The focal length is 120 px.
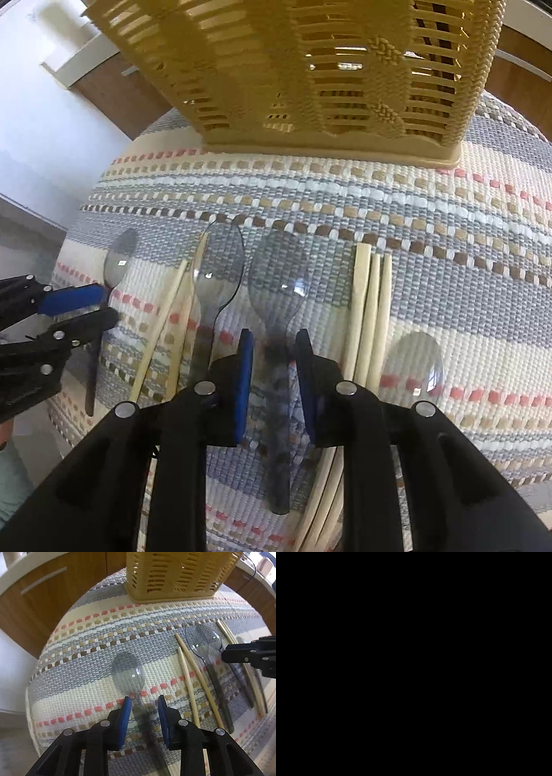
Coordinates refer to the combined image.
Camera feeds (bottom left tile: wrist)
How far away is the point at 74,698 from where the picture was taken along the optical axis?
124 mm

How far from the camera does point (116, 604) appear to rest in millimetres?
172

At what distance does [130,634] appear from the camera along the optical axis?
0.508ft

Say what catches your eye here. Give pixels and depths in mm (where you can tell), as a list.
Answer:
- shared striped mat (85,681): 131 mm
- clear grey plastic spoon (129,673)

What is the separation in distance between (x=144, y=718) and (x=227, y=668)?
0.138 m

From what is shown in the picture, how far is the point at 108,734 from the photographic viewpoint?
0.231 ft

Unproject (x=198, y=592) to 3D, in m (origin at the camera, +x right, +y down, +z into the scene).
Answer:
(0.106, -0.130, 0.176)

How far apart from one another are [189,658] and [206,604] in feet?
0.432

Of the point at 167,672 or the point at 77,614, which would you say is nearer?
the point at 167,672

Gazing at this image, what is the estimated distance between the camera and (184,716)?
125 mm

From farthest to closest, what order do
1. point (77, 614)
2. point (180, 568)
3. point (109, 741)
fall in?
1. point (77, 614)
2. point (180, 568)
3. point (109, 741)

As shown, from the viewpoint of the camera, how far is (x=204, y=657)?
15.1cm

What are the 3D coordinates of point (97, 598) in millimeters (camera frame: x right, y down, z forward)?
(-66, -106, 174)

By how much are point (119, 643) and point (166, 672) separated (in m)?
0.065

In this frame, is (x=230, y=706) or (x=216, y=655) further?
(x=216, y=655)

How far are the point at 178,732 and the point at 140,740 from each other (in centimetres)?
6.2

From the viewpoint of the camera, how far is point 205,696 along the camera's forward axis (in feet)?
0.439

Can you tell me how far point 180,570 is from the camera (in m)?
0.124
